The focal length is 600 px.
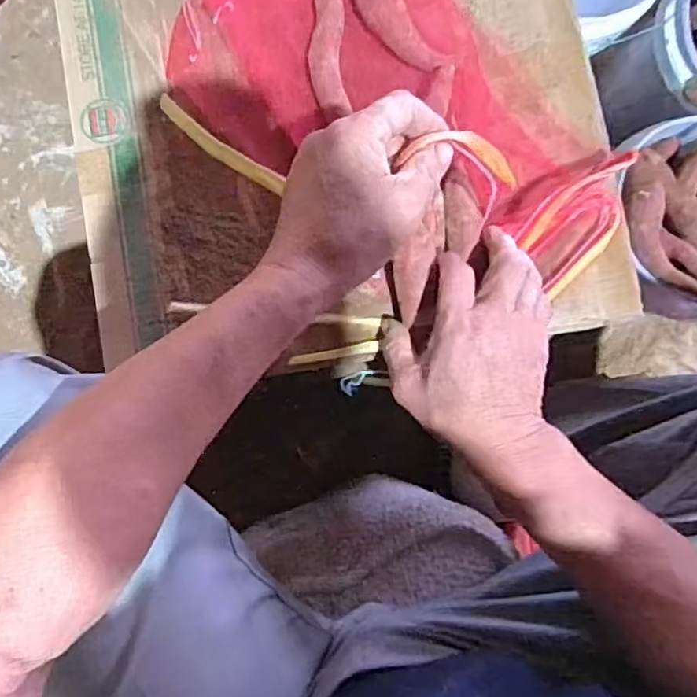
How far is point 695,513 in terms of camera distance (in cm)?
47.4

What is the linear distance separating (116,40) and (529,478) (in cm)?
46.3

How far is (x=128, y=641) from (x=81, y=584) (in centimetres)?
9.3

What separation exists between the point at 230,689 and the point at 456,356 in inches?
10.21

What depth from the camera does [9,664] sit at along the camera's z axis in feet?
0.745

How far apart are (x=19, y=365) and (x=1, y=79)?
2.165 ft

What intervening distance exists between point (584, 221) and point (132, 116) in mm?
381

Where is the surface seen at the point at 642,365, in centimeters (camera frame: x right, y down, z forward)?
(37.6, 2.0, 89.4)

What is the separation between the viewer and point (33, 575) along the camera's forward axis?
23.1 centimetres

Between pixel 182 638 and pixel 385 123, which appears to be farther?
pixel 182 638

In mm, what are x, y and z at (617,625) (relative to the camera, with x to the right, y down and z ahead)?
(153, 163, 402)

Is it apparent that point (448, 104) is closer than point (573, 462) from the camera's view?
No

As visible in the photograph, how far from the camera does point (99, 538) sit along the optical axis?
0.814ft

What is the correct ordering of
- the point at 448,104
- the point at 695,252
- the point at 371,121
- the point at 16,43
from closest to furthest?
the point at 371,121 < the point at 448,104 < the point at 695,252 < the point at 16,43

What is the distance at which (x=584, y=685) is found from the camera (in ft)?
1.235

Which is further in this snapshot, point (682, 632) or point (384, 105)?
point (682, 632)

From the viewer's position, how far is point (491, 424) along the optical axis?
0.423m

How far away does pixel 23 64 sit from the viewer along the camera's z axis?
763 mm

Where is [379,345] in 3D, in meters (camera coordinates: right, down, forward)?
(0.019, -0.003, 0.492)

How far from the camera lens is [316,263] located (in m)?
0.300

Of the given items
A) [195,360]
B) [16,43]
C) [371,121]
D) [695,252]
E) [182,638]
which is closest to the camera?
[195,360]

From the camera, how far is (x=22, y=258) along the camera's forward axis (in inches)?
29.23

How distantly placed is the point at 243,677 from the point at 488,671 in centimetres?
15.0
